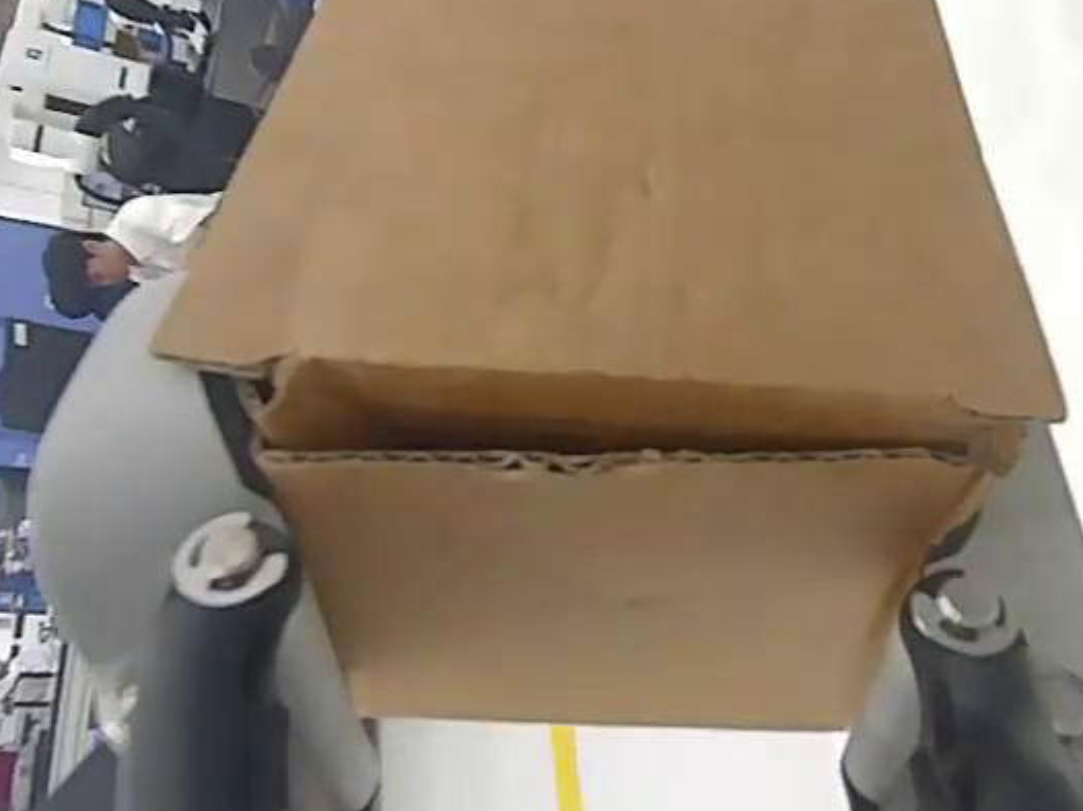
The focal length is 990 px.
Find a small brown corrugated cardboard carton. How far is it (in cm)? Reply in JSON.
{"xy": [610, 283], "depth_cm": 9.6}
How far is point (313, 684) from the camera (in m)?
0.090
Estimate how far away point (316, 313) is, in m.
0.093
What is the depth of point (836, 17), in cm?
12.7
